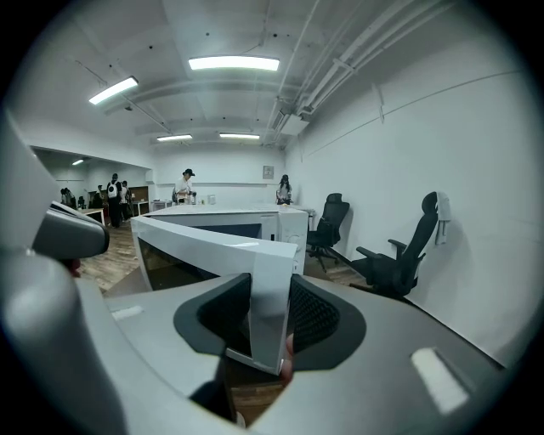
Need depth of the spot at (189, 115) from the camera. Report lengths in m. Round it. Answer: Roughly 2.95 m from the viewpoint.
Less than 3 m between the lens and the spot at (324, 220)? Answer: Yes.
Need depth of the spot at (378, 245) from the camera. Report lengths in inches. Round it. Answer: The depth is 52 in.
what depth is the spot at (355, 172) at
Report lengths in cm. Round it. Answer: 171 cm or so.
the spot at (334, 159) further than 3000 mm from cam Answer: No.
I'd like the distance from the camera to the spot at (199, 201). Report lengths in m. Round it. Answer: Roughly 2.54 m from the viewpoint.
